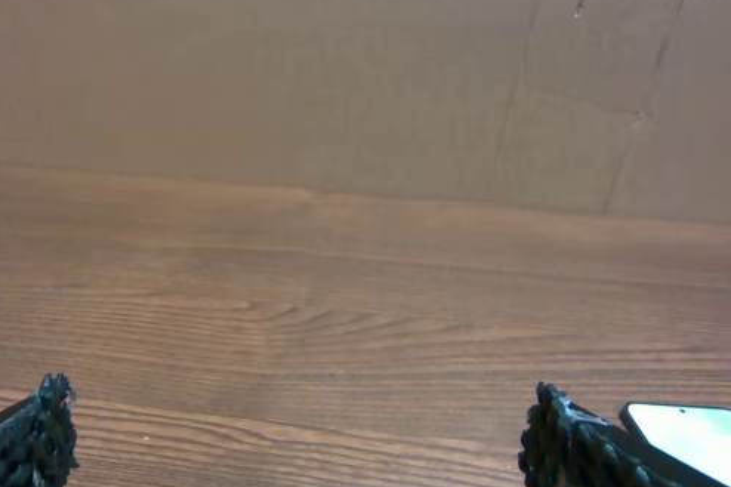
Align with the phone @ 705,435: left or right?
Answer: For the phone @ 705,435, it's right.
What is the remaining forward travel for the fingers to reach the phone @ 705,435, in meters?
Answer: The phone @ 705,435 is 0.145 m ahead.
